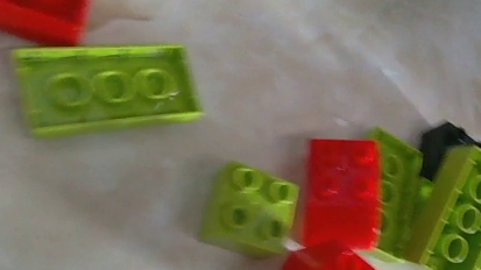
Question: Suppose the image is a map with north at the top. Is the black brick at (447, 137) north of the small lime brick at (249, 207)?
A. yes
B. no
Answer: A.

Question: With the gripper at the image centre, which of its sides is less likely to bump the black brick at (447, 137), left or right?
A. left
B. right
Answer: A.

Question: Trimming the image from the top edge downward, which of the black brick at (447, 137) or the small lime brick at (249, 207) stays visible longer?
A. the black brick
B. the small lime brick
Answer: B.

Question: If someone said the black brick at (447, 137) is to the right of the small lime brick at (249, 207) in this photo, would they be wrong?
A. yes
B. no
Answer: B.

